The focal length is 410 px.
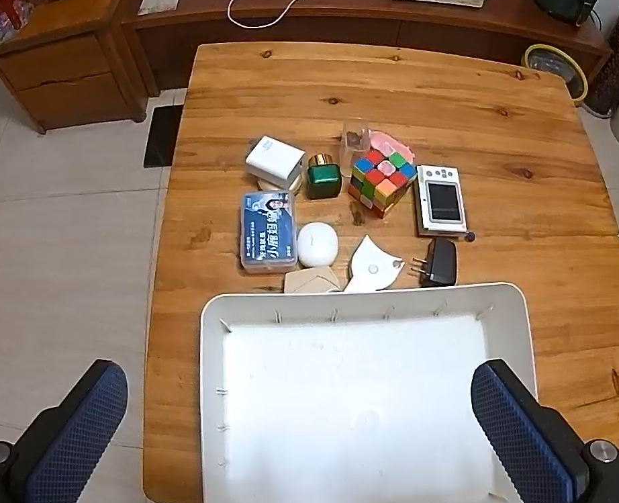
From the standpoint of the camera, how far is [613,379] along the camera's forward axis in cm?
41.8

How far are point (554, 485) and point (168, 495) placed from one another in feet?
1.34

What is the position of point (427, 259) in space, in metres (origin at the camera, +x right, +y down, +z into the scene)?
(0.134, 0.009, 0.453)

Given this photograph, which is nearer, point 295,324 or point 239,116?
point 295,324

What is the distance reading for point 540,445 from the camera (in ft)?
0.24

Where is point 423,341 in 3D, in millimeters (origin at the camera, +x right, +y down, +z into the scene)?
(125, 98, 430)

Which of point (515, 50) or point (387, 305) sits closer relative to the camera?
point (387, 305)

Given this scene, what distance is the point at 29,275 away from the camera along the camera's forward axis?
1.09m

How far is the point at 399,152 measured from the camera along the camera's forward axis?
50.1 cm

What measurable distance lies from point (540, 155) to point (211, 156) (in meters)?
0.47

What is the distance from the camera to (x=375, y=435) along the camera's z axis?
39.2 centimetres

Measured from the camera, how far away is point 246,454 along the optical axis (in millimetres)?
379

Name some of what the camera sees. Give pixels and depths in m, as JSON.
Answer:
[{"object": "puzzle cube", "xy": [381, 180], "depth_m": 0.441}, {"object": "white tray", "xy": [364, 297], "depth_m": 0.371}]

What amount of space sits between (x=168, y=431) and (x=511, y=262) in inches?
17.44

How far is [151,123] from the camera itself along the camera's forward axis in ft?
4.31

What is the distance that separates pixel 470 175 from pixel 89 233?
1099 mm

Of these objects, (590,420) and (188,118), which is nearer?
(590,420)

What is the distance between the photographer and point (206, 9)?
103.5 cm
